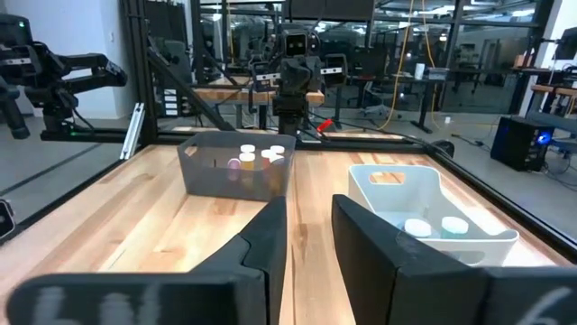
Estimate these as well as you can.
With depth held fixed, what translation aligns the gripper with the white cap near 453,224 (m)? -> 0.176 meters to the right and 0.126 meters down.
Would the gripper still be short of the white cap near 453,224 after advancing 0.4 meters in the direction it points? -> No.
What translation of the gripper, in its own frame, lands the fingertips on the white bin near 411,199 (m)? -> 0.183 meters to the right, 0.162 meters down and 0.312 meters forward.
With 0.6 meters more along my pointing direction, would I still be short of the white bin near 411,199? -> No.
